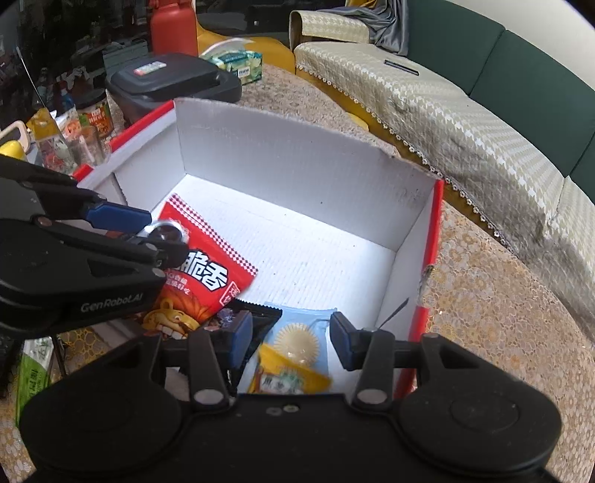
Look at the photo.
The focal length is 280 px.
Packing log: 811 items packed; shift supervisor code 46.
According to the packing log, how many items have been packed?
811 items
If I'm looking through this camera, how far away is the pale blue packet @ (305, 334) (millimeters)? No need to be exact. Reply in plain English.
Approximately 205 mm.
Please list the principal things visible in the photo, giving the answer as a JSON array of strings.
["white box with red edges", "red packet", "pale blue packet", "yellow packet", "black gripper", "patterned table covering", "sofa with a patterned cover", "black case", "red container"]
How far off is the red packet @ (208, 268) from whoever took this picture (millimeters)? No need to be exact. Reply in plain English.
It's about 205 mm away.
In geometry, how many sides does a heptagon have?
Seven sides
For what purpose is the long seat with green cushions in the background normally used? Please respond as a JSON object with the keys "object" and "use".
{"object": "sofa", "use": "sitting or resting"}
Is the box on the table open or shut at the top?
Open at the top
